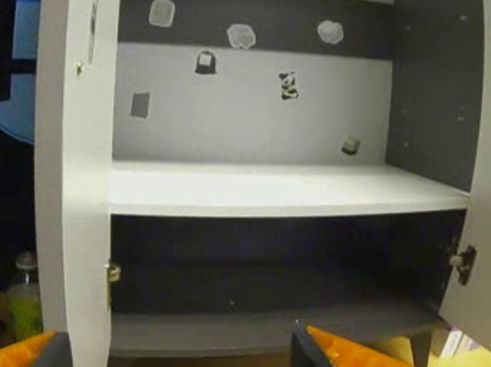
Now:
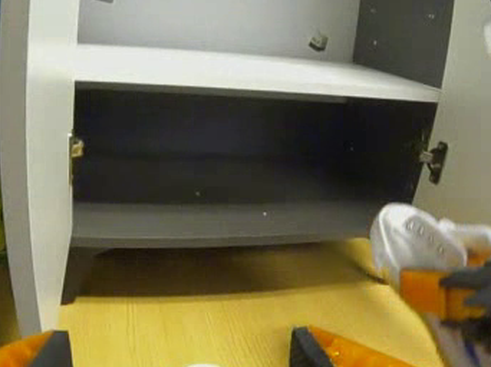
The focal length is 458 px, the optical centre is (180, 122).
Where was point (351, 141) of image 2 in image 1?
[384, 238]
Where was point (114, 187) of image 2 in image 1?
[151, 298]
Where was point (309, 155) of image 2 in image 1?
[344, 253]
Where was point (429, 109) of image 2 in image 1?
[458, 215]
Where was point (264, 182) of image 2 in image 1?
[299, 287]
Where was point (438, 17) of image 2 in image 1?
[467, 120]
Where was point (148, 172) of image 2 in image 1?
[185, 280]
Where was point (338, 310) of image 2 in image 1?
out of view
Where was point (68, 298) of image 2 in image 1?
out of view
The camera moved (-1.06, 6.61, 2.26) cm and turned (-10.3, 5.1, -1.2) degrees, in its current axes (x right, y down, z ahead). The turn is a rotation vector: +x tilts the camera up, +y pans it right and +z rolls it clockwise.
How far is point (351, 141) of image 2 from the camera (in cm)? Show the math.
In image 1: (384, 238)
Lens distortion: too large to triangulate
Estimated depth ≈ 75.3 cm
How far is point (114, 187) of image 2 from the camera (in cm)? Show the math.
In image 1: (151, 298)
Lens distortion: too large to triangulate
Estimated depth ≈ 61.1 cm
